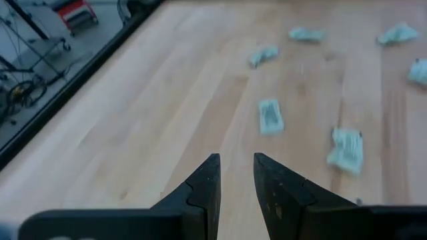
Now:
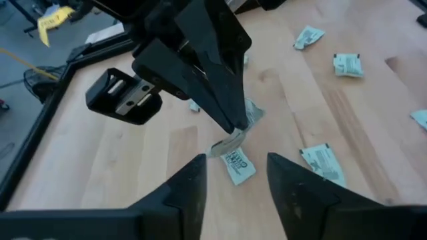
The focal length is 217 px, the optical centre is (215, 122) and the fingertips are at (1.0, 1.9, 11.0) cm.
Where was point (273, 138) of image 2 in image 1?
[312, 110]
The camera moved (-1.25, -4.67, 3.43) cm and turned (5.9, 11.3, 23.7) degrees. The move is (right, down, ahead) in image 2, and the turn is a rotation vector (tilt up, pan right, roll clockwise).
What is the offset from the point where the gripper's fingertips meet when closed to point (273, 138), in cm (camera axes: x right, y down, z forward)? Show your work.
Same point in image 1: (312, 110)
Lens distortion: small
Without the rotation = (312, 110) rotated by (-5.9, -11.3, -23.7) degrees = (257, 105)
Shift in y = 105 − 138 = -33 px
Pixels from centre = 105 − 122 = -17 px
Depth = (focal length × move down − pixels from centre × move ahead) / shift = (217 × (-4.67) − (-17) × 3.43) / (-33) = (-1013.39 − (-58.31)) / (-33) = -955.08 / (-33) = 28.9 cm
Right of the camera = (x − centre x) × depth / focal length = (273 − 215) × 28.9 / 217 = 7.7 cm
Down from the camera = (y − centre y) × depth / focal length = (138 − 122) × 28.9 / 217 = 2.1 cm
From the fingertips = (right, down, depth) − fingertips = (7.7, 2.1, 28.9) − (1.0, 1.9, 11.0) = (6.7, 0.2, 17.9) cm
Between the fingers? no
